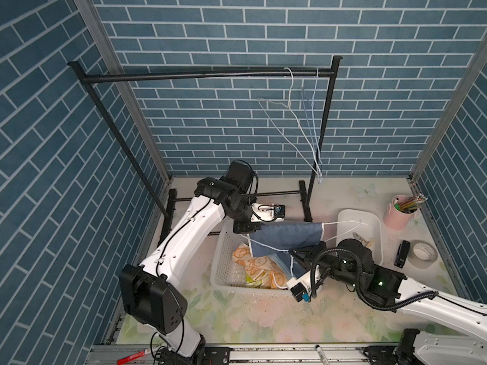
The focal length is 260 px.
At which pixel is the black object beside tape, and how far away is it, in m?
(403, 247), 0.968 m
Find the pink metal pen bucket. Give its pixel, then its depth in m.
(397, 220), 1.018 m
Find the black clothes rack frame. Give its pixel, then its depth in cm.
(81, 71), 60.7 cm
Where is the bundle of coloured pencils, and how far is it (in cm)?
(413, 202), 94.0 cm
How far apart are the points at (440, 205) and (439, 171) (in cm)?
14.3
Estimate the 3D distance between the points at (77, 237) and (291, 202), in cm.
74.3
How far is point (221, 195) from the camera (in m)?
0.54
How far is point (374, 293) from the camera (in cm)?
55.6
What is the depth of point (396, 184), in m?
1.22
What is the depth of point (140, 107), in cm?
99.1
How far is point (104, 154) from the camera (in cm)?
83.3
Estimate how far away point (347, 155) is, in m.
1.19
